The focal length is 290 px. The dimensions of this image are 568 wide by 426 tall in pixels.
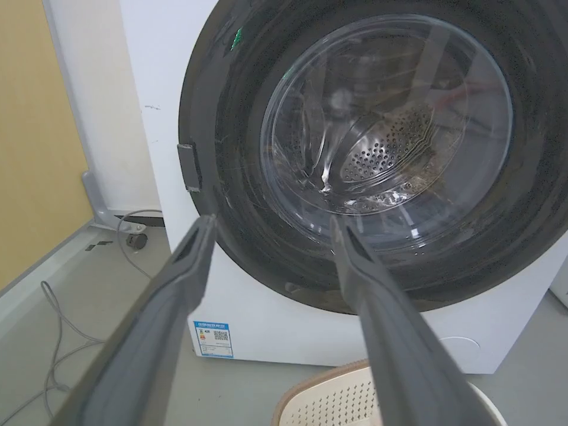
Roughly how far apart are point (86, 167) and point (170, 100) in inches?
31.99

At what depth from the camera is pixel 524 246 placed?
1.190 feet

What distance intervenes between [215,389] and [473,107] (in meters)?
0.653

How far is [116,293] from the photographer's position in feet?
2.677

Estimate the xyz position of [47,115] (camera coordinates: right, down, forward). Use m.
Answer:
(-0.685, -0.282, 0.793)

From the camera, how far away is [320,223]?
0.452 meters

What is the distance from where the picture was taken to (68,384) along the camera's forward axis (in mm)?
582

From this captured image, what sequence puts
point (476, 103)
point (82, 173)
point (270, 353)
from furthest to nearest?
point (82, 173), point (270, 353), point (476, 103)

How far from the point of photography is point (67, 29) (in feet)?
2.561

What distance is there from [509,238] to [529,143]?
0.392 ft

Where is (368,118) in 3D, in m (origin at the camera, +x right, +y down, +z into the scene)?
(0.112, -0.126, 0.383)

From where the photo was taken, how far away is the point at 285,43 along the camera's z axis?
0.308 metres

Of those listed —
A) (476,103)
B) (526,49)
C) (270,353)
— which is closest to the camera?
(526,49)

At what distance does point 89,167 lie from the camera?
3.208 ft

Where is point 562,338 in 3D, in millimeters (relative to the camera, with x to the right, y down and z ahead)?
(662, 298, 665)

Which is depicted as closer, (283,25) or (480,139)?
(283,25)

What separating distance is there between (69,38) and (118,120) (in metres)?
0.258

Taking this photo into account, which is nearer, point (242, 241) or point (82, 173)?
point (242, 241)

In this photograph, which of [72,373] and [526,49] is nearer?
[526,49]

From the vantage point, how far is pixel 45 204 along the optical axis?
0.817 metres

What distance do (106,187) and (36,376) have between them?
0.639 meters

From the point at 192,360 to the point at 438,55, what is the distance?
702 millimetres

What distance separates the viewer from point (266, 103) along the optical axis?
0.355 metres
